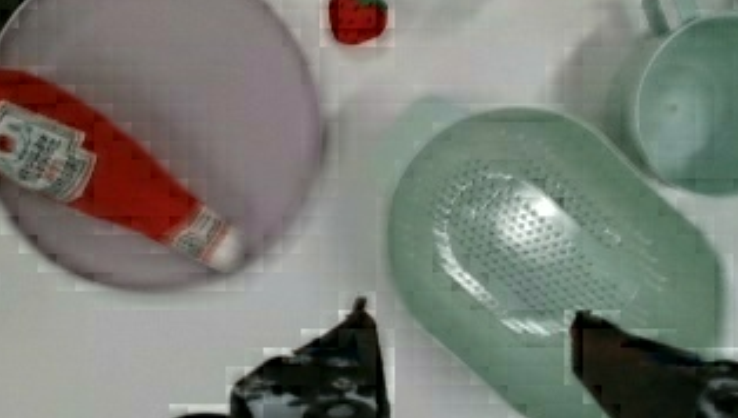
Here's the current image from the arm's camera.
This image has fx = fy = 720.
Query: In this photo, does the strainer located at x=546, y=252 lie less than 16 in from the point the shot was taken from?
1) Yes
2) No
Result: 2)
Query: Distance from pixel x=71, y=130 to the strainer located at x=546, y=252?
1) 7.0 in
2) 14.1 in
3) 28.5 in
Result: 2)
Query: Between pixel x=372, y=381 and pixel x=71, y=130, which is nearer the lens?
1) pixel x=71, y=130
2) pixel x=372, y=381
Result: 2)
